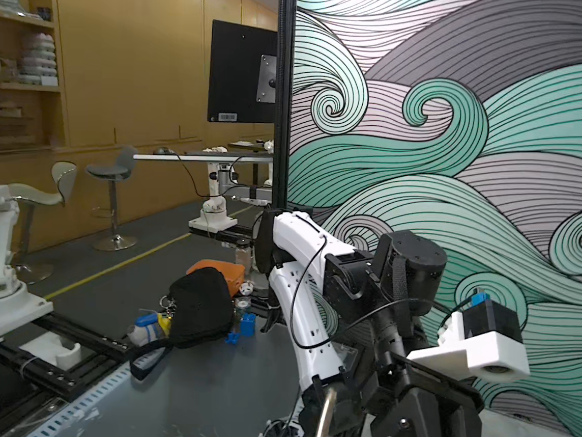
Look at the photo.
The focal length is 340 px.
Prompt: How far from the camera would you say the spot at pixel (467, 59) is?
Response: 62.9cm

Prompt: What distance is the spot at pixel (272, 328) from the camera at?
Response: 86.8cm

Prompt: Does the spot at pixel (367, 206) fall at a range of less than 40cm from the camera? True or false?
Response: false

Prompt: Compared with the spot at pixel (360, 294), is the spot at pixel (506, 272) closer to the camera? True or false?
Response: false

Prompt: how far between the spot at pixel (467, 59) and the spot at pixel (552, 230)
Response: 35.0cm

